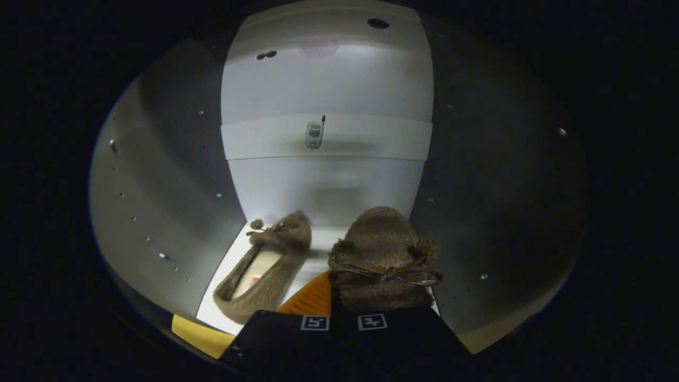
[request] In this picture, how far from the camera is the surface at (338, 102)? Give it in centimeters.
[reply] Maybe 21.3 cm.
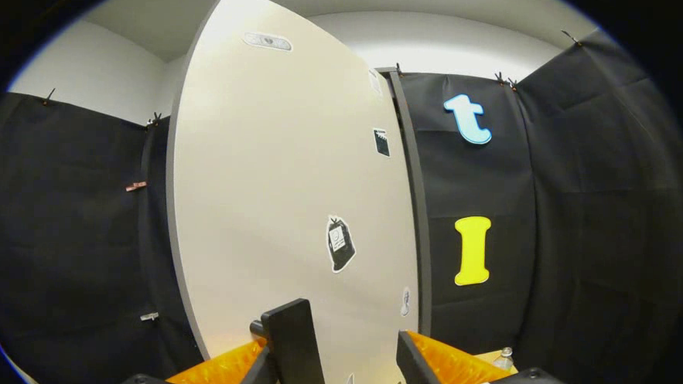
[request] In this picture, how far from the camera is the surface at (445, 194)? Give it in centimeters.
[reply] Maybe 84.0 cm.
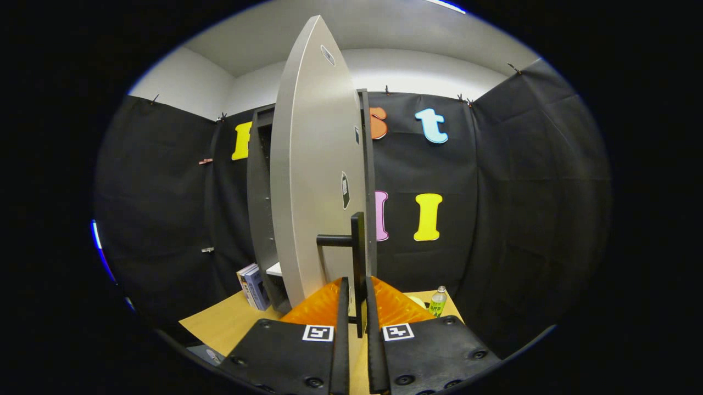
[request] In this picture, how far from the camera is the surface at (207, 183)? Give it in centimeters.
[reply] Maybe 85.0 cm.
